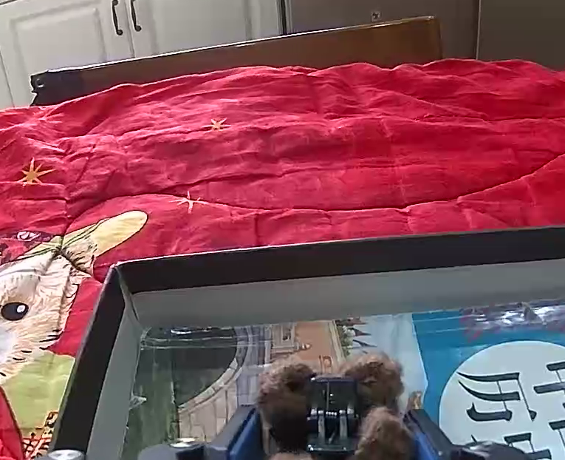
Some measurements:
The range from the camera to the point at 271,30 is 154 centimetres.
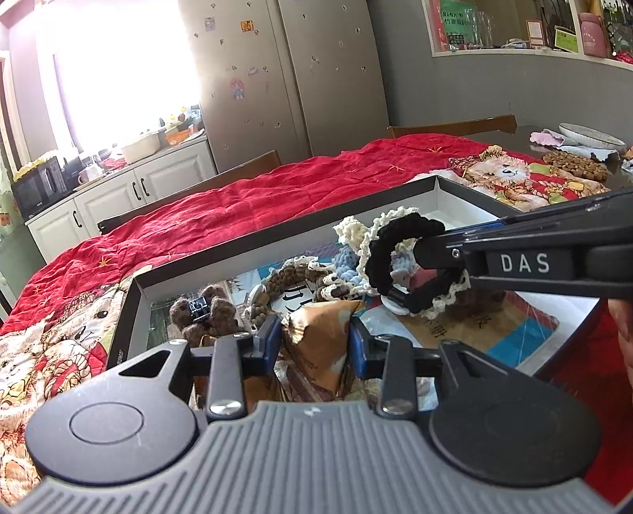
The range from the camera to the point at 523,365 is 12 centimetres.
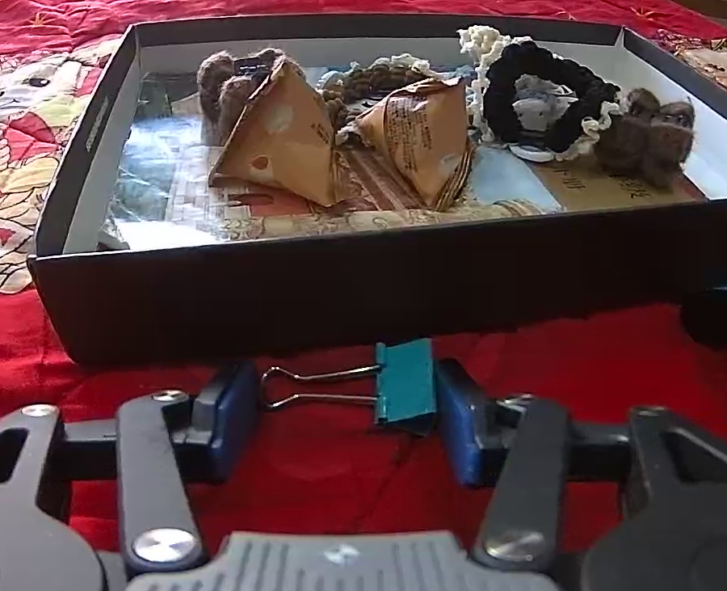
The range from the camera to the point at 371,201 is 23 centimetres.
